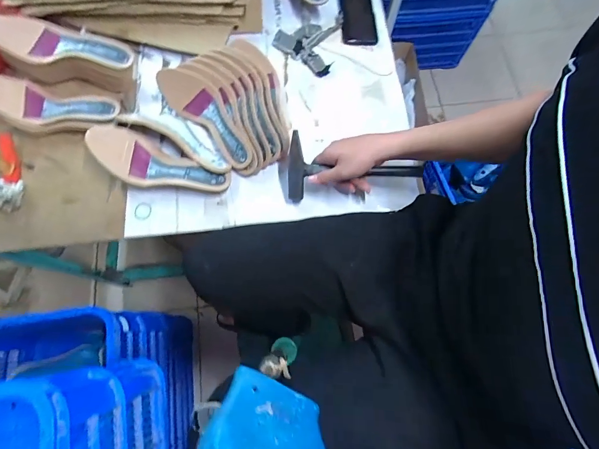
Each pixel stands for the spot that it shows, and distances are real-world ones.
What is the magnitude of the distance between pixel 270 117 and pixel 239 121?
0.064 meters

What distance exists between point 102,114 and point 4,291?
1.174 meters

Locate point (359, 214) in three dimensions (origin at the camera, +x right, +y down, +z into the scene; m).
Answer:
(0.107, -0.017, 0.586)

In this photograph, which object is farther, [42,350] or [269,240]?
[42,350]

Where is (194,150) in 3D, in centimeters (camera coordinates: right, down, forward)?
(-19.7, -13.9, 61.6)

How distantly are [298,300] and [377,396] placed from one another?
0.607ft

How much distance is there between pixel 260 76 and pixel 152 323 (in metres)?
0.723

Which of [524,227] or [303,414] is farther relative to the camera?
[524,227]

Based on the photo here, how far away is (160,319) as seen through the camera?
97.6cm

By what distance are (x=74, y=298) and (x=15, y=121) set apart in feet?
3.645

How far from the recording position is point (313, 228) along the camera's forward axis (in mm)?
569

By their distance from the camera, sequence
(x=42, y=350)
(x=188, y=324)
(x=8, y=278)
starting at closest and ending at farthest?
(x=42, y=350)
(x=188, y=324)
(x=8, y=278)

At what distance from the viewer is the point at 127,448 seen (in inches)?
20.04

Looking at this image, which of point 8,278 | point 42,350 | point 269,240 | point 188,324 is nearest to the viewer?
point 269,240

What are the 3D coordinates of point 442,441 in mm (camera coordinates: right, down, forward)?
(186, 282, 427)

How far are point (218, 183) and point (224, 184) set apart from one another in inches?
0.49

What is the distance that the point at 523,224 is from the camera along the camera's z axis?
1.385ft

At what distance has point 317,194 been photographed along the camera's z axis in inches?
24.28

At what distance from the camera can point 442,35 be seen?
1509 millimetres

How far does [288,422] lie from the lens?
342 millimetres

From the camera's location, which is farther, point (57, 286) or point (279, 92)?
point (57, 286)

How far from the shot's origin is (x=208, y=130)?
0.652 meters

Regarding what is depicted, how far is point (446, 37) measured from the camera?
152.6 centimetres
